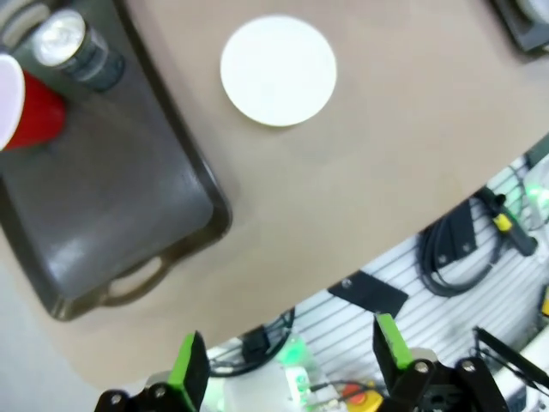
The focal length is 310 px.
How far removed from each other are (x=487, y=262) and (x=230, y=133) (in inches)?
23.26

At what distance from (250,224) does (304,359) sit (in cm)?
32.9

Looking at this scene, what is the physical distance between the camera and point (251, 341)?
19.52 inches

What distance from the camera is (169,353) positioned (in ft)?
1.193

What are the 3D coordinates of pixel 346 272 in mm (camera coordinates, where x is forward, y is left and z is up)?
(369, -88, -76)

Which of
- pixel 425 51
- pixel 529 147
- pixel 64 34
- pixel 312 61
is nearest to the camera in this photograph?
pixel 64 34

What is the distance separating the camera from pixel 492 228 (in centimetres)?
54.6

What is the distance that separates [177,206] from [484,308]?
679 mm

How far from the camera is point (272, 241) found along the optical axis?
0.355 m

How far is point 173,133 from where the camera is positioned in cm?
32.4

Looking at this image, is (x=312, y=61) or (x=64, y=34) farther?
(x=312, y=61)

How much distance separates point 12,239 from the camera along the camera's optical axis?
299 millimetres

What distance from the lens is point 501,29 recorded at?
34.3 cm

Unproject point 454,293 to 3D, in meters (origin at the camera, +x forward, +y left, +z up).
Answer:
(0.549, -0.369, -0.171)

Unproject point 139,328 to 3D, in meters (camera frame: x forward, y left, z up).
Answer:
(0.355, 0.173, -0.151)

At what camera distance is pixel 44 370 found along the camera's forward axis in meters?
0.353

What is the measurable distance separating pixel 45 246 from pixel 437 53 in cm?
57.6

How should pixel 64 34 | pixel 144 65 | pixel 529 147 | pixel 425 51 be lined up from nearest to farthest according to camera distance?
pixel 64 34
pixel 144 65
pixel 425 51
pixel 529 147

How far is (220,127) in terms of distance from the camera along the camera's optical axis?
0.331 meters

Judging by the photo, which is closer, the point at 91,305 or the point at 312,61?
the point at 312,61

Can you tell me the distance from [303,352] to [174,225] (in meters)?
0.353

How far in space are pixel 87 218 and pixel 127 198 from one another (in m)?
0.060

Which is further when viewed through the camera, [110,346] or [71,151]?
[110,346]
